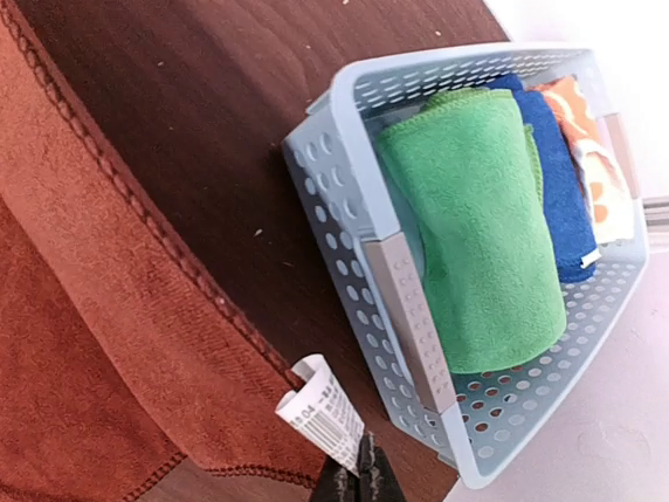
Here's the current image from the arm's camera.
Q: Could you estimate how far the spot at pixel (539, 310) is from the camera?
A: Its depth is about 0.209 m.
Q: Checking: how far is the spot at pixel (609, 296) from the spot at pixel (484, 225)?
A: It comes to 0.172 m.
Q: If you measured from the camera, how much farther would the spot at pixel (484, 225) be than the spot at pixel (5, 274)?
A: Looks like 0.066 m.
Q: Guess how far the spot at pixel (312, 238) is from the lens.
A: That's 0.222 m.
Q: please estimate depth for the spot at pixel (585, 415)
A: About 0.299 m.
